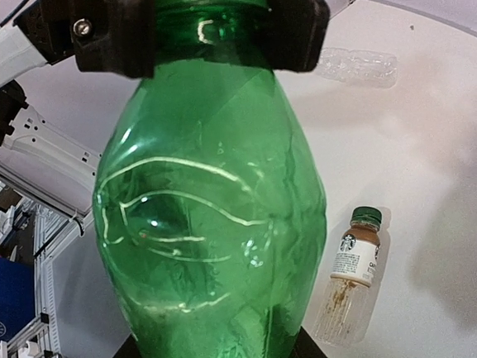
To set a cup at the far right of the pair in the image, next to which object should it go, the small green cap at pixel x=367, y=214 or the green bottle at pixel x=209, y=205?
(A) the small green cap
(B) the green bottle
(A) the small green cap
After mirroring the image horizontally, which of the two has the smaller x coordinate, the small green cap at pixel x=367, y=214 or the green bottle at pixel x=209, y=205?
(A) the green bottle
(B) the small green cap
(B) the small green cap
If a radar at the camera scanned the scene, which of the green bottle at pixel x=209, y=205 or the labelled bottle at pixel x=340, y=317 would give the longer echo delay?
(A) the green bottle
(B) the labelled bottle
(B) the labelled bottle
